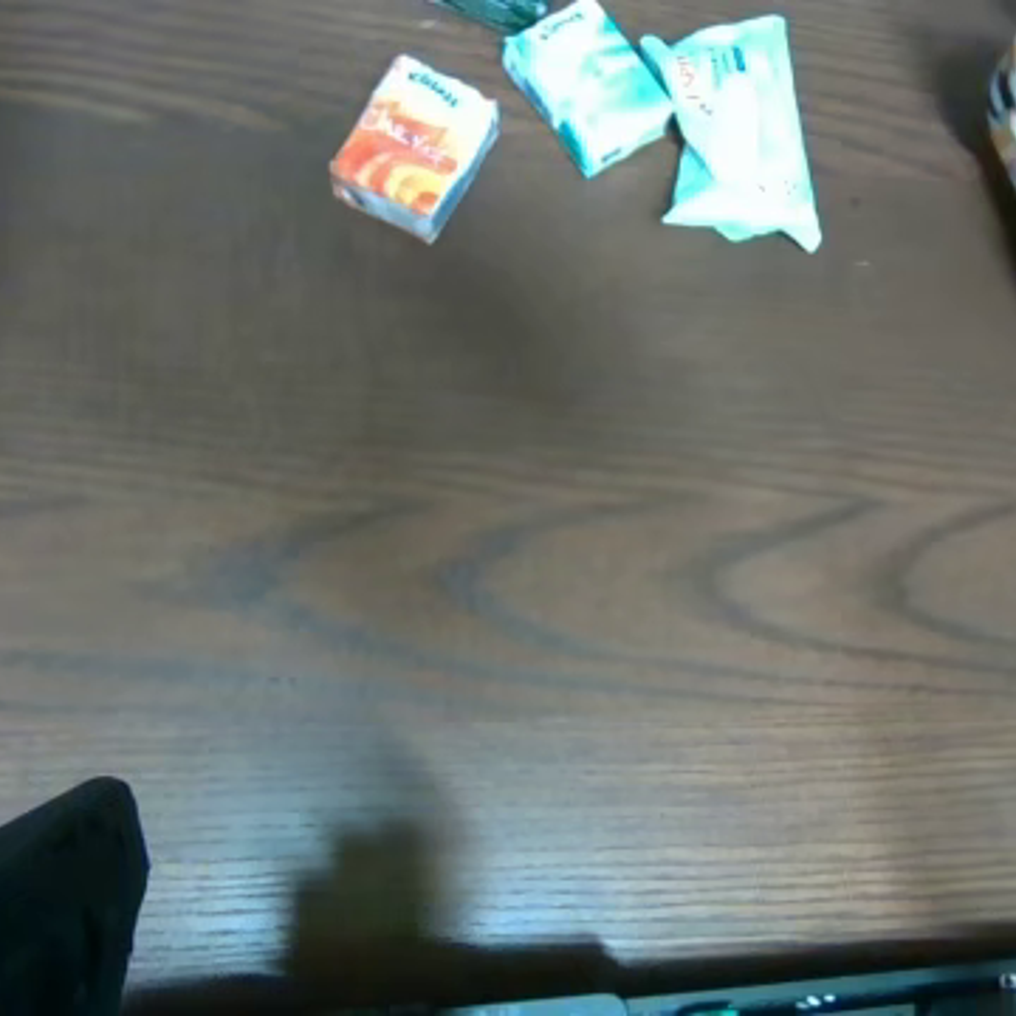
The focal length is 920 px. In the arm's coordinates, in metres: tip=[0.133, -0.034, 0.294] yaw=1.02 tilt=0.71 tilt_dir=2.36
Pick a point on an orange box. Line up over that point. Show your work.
Orange box: at (430, 125)
Where the gripper would land: (432, 756)
Error right in the image: about -0.014 m
Error up in the image: about 0.281 m
Image right, in the arm's axes = (cos(yaw), sin(yaw)) = (cos(1.02), sin(1.02)) = (0.523, 0.852)
Image up, in the arm's axes = (-sin(yaw), cos(yaw)) = (-0.852, 0.523)
Move = error right * image right + error up * image up = -0.014 * (0.523, 0.852) + 0.281 * (-0.852, 0.523) = (-0.247, 0.135) m
New position = tip + move = (0.133, -0.034) + (-0.247, 0.135) = (-0.114, 0.101) m
Length of the move = sqrt((-0.247)^2 + 0.135^2) = 0.281 m
Lined up already (within 0.02 m)? 0.281 >= 0.02, so no
